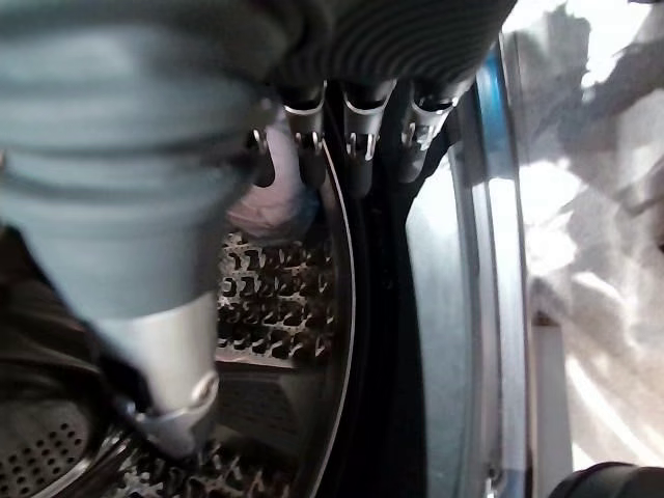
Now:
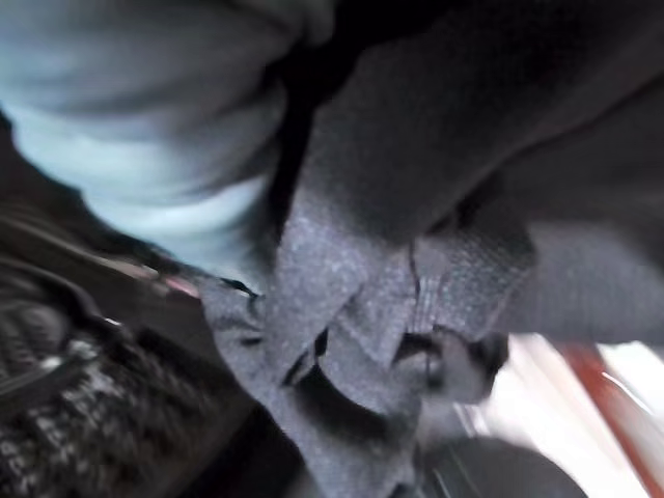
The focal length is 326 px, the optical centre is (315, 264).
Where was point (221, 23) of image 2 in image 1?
on the gripper
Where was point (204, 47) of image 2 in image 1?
on the gripper
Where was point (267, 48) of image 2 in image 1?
on the gripper
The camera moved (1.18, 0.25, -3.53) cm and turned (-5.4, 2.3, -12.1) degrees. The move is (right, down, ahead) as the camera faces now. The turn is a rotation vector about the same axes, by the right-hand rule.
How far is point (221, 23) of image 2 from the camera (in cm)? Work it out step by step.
Same point in image 1: it moves with the camera, so can't triangulate
Depth by eye ≈ 5.9 cm
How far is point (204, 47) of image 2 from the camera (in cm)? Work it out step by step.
Same point in image 1: it moves with the camera, so can't triangulate
Depth by eye ≈ 5.7 cm
